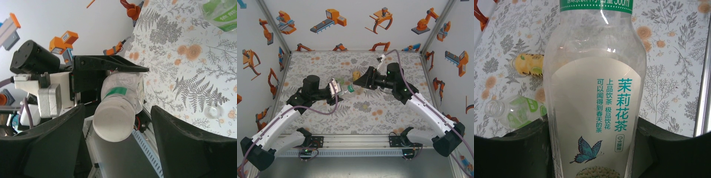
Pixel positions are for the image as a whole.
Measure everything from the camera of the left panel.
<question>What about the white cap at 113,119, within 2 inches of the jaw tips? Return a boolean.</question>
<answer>True</answer>
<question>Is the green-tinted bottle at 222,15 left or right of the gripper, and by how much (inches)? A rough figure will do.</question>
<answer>Right 8 inches</answer>
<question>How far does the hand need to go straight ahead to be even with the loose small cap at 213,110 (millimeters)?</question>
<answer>Approx. 108 millimeters</answer>
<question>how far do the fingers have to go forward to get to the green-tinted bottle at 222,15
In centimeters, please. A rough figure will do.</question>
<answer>Approx. 20 centimeters</answer>
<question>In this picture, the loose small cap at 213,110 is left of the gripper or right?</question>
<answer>Right</answer>
